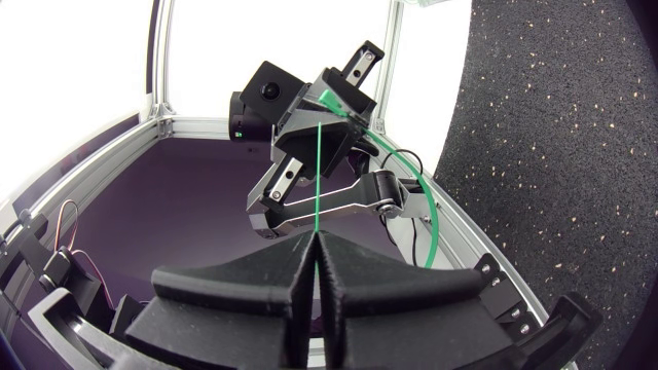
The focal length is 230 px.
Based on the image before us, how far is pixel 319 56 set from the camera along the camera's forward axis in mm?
676

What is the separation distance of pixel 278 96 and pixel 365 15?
2.118 feet

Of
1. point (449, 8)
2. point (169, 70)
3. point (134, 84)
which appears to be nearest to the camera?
point (449, 8)

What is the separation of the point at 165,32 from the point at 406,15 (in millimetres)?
772

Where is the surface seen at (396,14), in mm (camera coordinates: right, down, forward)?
(249, -514, 601)

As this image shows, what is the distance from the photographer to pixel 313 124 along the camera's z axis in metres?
0.126

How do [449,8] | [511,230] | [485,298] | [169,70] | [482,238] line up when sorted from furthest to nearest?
[169,70] → [449,8] → [482,238] → [511,230] → [485,298]

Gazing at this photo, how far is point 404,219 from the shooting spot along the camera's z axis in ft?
1.928

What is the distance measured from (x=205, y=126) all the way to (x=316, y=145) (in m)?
0.662

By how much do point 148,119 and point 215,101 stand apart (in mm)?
241

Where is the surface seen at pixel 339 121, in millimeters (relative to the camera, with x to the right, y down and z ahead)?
(9, -24, 105)

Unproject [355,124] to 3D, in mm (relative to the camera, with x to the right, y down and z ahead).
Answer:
(16, -22, 102)

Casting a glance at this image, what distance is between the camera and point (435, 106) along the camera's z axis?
0.475m

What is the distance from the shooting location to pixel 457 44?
1.236ft

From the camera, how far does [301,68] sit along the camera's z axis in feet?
2.261

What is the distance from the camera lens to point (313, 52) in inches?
26.36

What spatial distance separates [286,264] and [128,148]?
2.178 feet

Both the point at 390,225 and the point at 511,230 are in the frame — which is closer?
the point at 511,230

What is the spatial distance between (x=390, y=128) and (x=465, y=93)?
13.76 inches

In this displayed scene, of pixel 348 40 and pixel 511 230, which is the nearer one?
pixel 511 230

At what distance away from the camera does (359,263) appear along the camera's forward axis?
61 mm

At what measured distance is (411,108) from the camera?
58.1 centimetres

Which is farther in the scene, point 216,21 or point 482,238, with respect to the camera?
point 216,21
